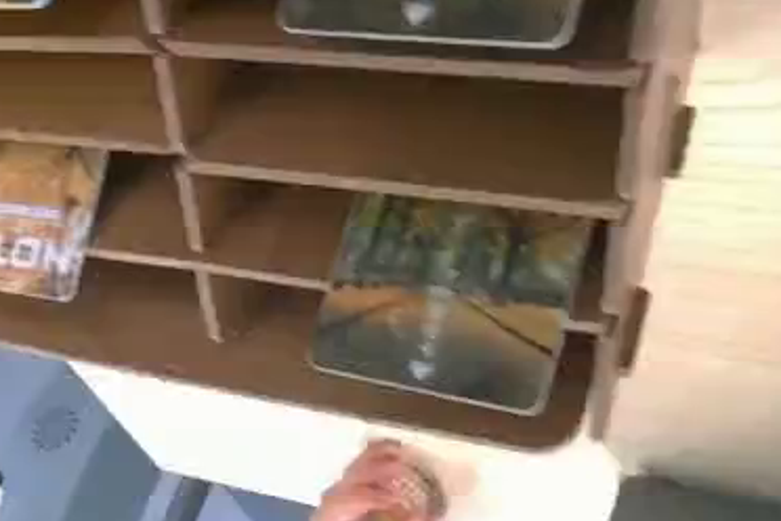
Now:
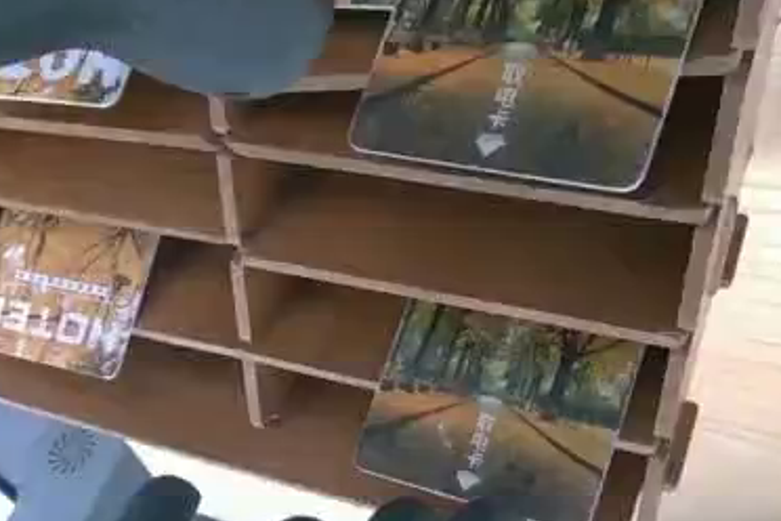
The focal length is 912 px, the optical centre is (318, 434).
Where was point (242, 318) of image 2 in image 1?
[192, 228]
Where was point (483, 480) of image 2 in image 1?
[436, 368]
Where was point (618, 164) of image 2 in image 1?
[543, 21]
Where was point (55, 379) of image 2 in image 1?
[13, 309]
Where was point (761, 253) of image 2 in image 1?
[712, 151]
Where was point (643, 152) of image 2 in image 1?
[568, 7]
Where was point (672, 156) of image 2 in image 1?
[604, 23]
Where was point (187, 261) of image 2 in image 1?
[139, 180]
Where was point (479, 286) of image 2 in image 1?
[417, 171]
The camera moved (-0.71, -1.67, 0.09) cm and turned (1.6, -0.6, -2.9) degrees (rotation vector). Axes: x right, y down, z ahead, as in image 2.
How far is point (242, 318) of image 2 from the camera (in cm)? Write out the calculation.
In image 1: (192, 228)
Lens distortion: small
Without the rotation = (192, 228) rotated by (-1.6, 0.6, 2.9) degrees = (212, 249)
Disparity in y = 249 − 318 = -69 px
Pixels from centre = 249 − 434 = -185 px
Depth = (focal length × move down − pixels from centre × move ahead) / disparity = (912 × (-1.67) − (-185) × 0.09) / (-69) = (-1523.04 − (-16.65)) / (-69) = -1506.39 / (-69) = 21.8 cm
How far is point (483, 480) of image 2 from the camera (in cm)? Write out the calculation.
In image 1: (436, 368)
Lens distortion: small
Without the rotation = (436, 368) rotated by (-1.6, 0.6, 2.9) degrees = (448, 400)
Disparity in y = 400 − 480 = -80 px
Pixels from centre = 400 − 434 = -34 px
Depth = (focal length × move down − pixels from centre × move ahead) / disparity = (912 × (-1.67) − (-34) × 0.09) / (-80) = (-1523.04 − (-3.06)) / (-80) = -1519.98 / (-80) = 19.0 cm
